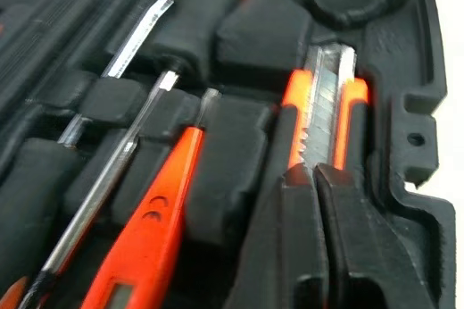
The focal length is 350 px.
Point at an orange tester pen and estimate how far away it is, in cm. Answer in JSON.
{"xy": [138, 276], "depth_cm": 8.2}
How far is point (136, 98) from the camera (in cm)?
11.6
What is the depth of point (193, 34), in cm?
13.5
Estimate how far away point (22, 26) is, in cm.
13.2
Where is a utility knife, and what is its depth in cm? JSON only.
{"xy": [322, 112], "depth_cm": 11.8}
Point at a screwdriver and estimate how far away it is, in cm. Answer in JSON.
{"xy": [112, 183], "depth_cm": 10.2}
